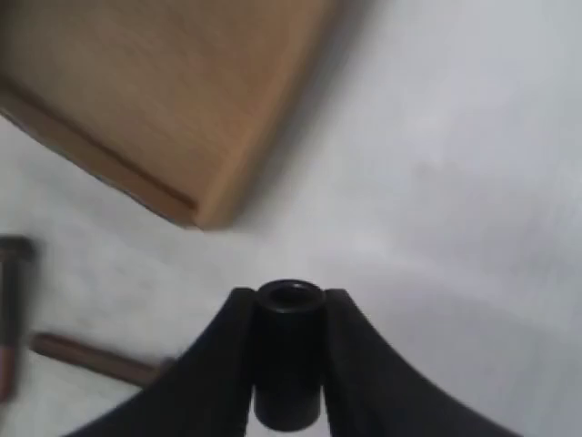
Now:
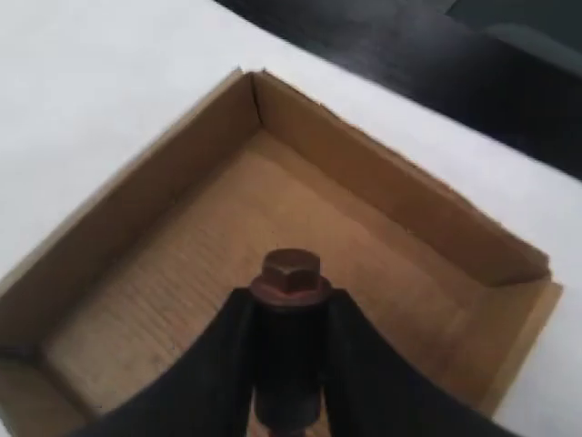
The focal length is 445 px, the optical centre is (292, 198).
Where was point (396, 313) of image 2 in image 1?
out of view
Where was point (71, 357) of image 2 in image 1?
[16, 68]
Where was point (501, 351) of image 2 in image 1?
out of view
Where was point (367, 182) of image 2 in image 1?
out of view
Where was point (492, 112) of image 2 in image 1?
out of view
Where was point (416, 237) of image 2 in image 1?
out of view
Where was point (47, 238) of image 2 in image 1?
out of view
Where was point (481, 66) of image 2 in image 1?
out of view
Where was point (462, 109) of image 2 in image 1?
out of view
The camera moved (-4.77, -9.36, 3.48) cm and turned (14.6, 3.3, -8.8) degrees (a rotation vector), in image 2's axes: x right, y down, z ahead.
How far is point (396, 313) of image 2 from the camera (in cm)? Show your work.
In image 1: out of view, so can't triangulate
Depth ≈ 19.4 cm
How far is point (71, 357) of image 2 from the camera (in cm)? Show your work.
In image 1: (16, 68)
Lens distortion: small
Corrected for the turn = (16, 68) rotated by (-14.6, -3.3, 8.8) degrees = (9, 141)
Shift in y = 141 − 357 = -216 px
Pixels from centre = 141 − 198 = -57 px
Depth = (focal length × move down − pixels from centre × move ahead) ÷ shift = (445 × (-9.36) − (-57) × 3.48) ÷ (-216) = (-4165.2 − (-198.36)) ÷ (-216) = -3966.84 ÷ (-216) = 18.4 cm
